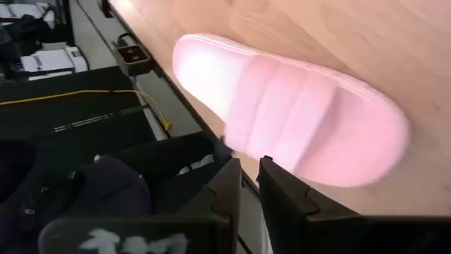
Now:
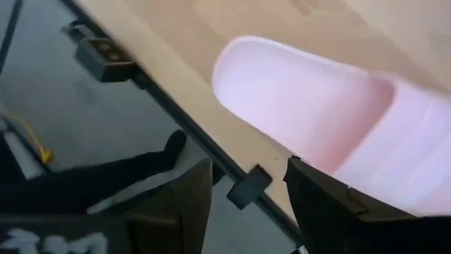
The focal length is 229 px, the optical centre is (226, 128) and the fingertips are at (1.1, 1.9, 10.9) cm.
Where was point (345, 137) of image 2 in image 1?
[243, 110]
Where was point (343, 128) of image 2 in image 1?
[244, 102]
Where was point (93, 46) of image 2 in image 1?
[120, 53]
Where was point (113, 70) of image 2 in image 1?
[134, 67]
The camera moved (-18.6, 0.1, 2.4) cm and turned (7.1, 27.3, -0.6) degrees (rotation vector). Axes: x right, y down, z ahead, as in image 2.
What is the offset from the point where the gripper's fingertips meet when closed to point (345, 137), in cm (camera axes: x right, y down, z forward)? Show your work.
Match in image 1: (243, 110)
Lens distortion: small
With the camera's turn undone = (243, 110) rotated by (-7.1, -27.3, 0.6) degrees = (129, 138)
Disparity in x = 129 − 345 = -216 px
Pixels from centre = 129 − 226 = -97 px
Depth = (focal length × move right − pixels from centre × move ahead) / disparity = (229 × (-18.6) − (-97) × 2.4) / (-216) = (-4259.4 − (-232.8)) / (-216) = -4026.6 / (-216) = 18.6 cm
Right of the camera = (x − centre x) × depth / focal length = (345 − 226) × 18.6 / 229 = 9.7 cm
Down from the camera = (y − centre y) × depth / focal length = (137 − 128) × 18.6 / 229 = 0.7 cm
Offset = (right, down, depth) − fingertips = (9.7, 0.7, 18.6) − (1.1, 1.9, 10.9) = (8.6, -1.2, 7.7) cm
Would the fingertips close on that exact spot? no
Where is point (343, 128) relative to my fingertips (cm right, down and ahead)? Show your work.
Match in image 1: (244, 102)
Lens distortion: small
With the camera's turn undone = (244, 102) rotated by (-7.1, -27.3, 0.6) degrees = (130, 130)
Disparity in x = 130 − 343 = -213 px
Pixels from centre = 130 − 226 = -96 px
Depth = (focal length × move right − pixels from centre × move ahead) / disparity = (229 × (-18.6) − (-96) × 2.4) / (-213) = (-4259.4 − (-230.4)) / (-213) = -4029 / (-213) = 18.9 cm
Right of the camera = (x − centre x) × depth / focal length = (343 − 226) × 18.9 / 229 = 9.7 cm
Down from the camera = (y − centre y) × depth / focal length = (128 − 128) × 18.9 / 229 = 0.0 cm
Offset = (right, down, depth) − fingertips = (9.7, 0.0, 18.9) − (1.1, 1.9, 10.9) = (8.6, -1.9, 8.0) cm
Would the fingertips close on that exact spot? no
